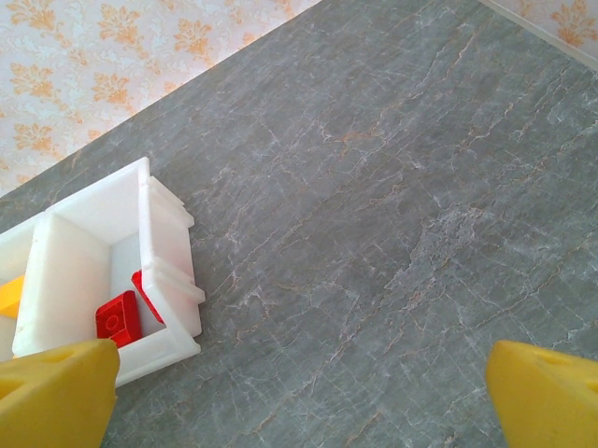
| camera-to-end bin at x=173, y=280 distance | 292 mm |
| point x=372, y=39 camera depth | 434 mm |
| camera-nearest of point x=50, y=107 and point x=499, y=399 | Point x=499, y=399 |
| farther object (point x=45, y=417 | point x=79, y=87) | Point x=79, y=87 |
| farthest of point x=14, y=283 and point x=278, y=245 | Point x=14, y=283 |
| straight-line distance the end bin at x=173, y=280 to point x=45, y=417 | 231 mm |
